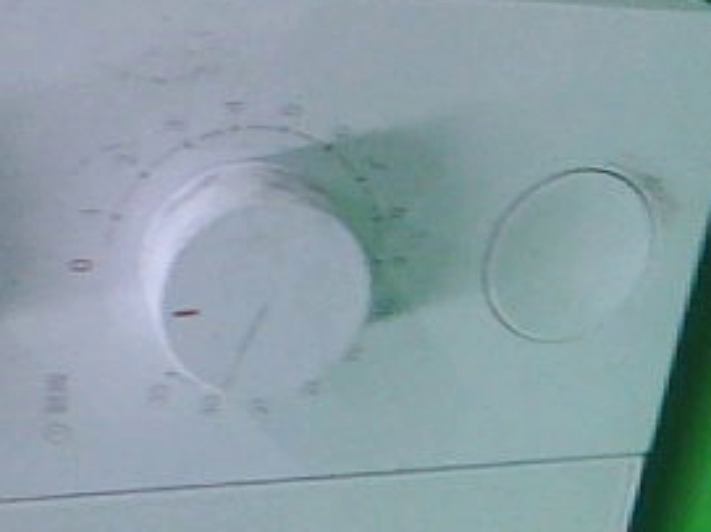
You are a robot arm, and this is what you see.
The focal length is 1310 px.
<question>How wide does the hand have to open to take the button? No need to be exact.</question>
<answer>~35 mm</answer>
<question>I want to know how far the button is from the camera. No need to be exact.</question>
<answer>~244 mm</answer>
